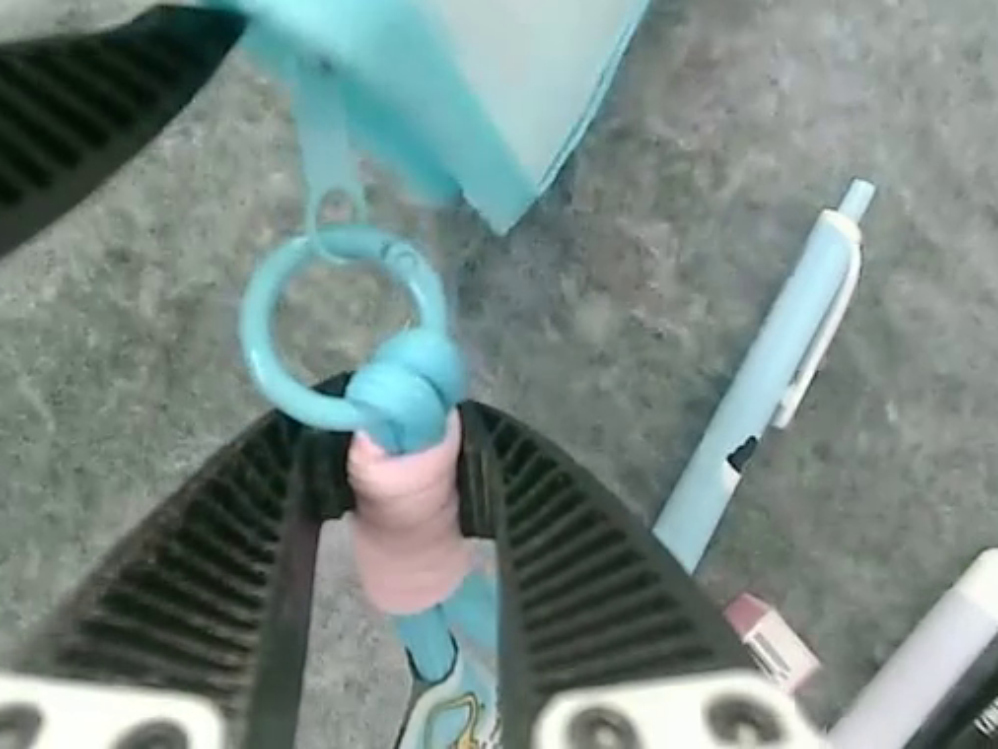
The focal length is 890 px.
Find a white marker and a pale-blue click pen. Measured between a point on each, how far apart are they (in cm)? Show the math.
White marker: at (933, 655), depth ≈ 19.8 cm
Pale-blue click pen: at (764, 395), depth ≈ 19.8 cm
Gap across the image ≈ 6.9 cm
Depth gap = 19.8 - 19.8 = 0.0 cm
Total distance = sqrt(gap across the image^2 + depth gap^2) = sqrt(6.9^2 + 0.0^2) = 6.9 cm
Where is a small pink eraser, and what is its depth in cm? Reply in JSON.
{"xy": [772, 639], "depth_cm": 18.5}
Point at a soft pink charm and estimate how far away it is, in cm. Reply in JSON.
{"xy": [403, 523], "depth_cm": 12.3}
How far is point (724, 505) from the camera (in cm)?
19.5
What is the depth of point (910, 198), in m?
0.207
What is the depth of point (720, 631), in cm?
8.7
